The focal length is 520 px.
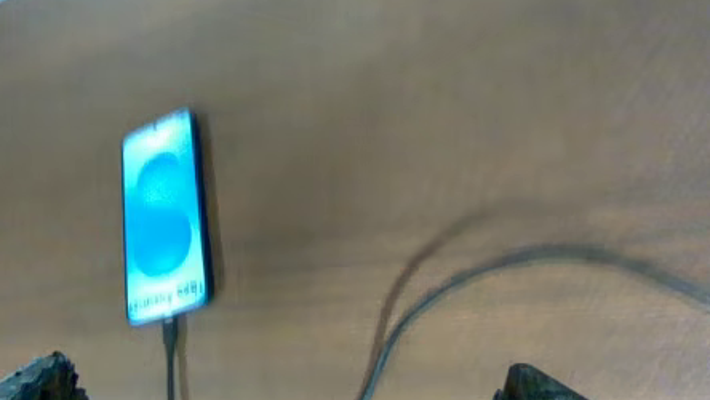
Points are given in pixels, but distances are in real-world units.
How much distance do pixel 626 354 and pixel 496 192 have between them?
0.334 ft

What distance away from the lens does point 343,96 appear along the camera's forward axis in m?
0.363

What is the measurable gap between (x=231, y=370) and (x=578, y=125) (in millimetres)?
256

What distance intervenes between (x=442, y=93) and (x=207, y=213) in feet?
0.608

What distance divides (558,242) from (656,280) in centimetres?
4.6

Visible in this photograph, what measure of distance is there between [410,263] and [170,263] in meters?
0.172

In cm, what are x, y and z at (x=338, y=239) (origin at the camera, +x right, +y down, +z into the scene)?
(-1.1, 2.5, 33.3)

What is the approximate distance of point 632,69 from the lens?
30.2 centimetres

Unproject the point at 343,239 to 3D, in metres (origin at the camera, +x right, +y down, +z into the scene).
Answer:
(-0.008, 0.025, 0.332)

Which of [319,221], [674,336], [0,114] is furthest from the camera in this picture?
[0,114]

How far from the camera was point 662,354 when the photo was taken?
260mm

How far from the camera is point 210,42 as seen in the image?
0.426m

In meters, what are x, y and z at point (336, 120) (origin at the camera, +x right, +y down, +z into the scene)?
(-0.013, -0.055, 0.359)

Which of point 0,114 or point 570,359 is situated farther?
point 0,114

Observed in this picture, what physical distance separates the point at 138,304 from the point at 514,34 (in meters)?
0.314

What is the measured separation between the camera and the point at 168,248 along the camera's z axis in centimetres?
36.5

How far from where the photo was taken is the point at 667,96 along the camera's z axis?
0.959 ft

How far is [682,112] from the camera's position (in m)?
0.287

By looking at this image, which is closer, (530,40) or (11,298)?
(530,40)

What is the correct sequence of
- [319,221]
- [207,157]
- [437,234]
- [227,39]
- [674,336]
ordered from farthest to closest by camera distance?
[227,39]
[207,157]
[319,221]
[437,234]
[674,336]

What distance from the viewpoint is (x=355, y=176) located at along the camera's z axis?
342 millimetres

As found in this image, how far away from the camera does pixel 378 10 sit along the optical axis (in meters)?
0.375

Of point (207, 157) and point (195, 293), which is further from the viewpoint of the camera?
point (207, 157)
